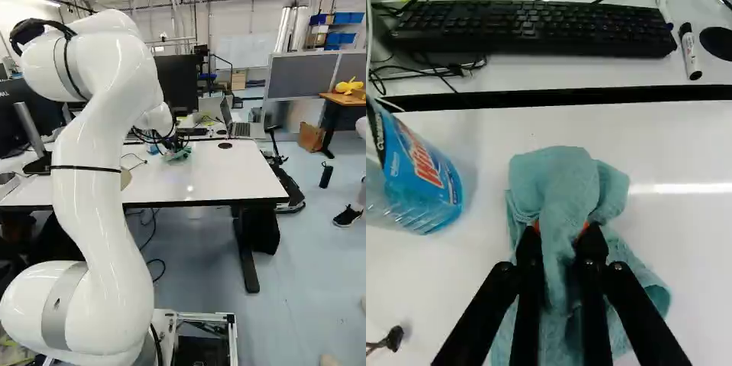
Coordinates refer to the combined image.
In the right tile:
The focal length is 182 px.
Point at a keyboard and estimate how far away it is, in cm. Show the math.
Pixel: (538, 29)
Edge pixels: (396, 24), (670, 31)
Apparent size = √((670 - 396)² + (31 - 24)²) = 274 px
Physical size ≈ 42.2 cm
Depth = focal length × physical size / apparent size = 182 × 42.2 / 274 = 28.0 cm
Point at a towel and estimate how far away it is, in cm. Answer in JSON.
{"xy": [568, 183], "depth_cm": 13.6}
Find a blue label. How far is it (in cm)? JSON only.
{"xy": [423, 172], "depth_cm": 15.5}
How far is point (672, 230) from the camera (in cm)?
20.7
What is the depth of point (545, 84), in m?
0.274
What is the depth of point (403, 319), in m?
0.179
